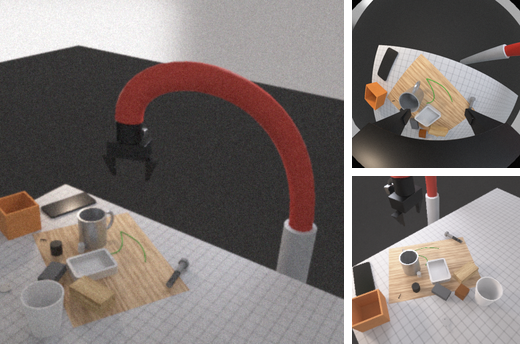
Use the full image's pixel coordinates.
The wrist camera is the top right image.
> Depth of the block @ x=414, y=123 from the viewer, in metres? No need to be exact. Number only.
0.30
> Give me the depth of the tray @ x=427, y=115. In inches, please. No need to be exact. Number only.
12
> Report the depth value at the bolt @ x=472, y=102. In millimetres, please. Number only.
276
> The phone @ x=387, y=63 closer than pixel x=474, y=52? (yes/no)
Yes
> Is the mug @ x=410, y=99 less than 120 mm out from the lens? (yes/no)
No
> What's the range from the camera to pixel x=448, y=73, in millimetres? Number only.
271
